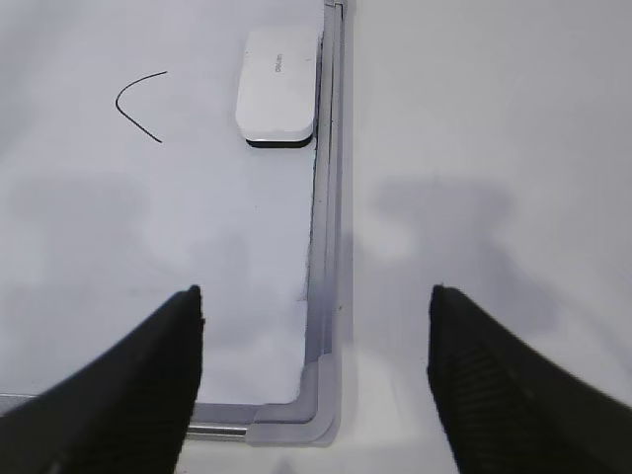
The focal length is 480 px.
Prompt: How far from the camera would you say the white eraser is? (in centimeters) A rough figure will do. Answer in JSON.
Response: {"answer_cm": 40}

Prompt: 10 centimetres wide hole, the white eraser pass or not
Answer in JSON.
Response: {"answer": true}

